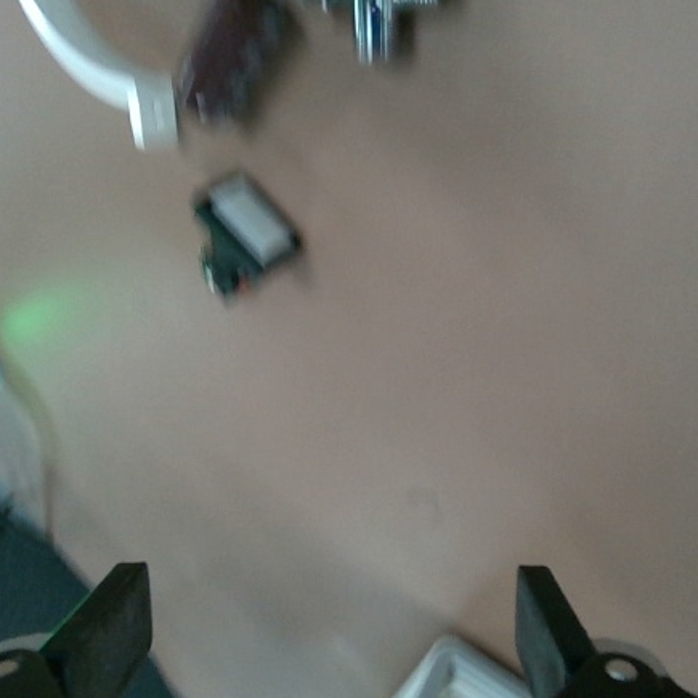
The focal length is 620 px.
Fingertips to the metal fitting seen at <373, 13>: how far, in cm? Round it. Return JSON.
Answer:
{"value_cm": 20}
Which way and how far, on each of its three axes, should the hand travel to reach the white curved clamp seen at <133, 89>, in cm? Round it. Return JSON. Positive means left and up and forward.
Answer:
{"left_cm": 11, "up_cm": 18, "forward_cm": 15}
